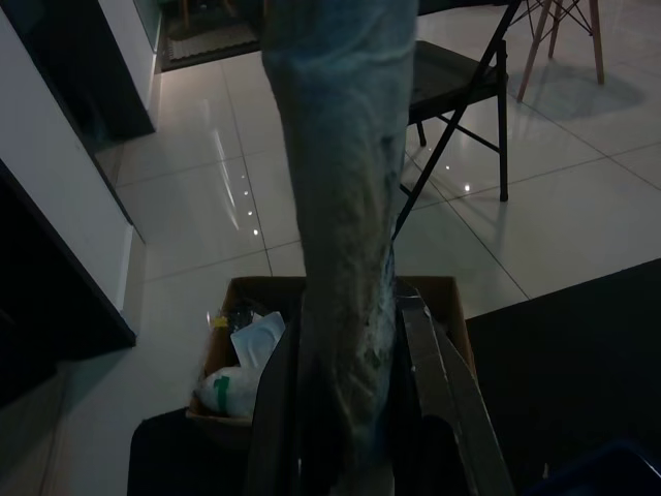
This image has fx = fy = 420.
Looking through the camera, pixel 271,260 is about 1.032 m away.
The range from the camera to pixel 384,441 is 0.070 m.
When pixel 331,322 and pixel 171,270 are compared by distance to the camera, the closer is pixel 331,322.
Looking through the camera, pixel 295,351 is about 0.074 m away.
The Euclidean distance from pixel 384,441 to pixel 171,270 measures 1.060 m.
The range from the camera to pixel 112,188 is 1.018 m.
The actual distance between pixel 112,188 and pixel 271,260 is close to 0.439 m.
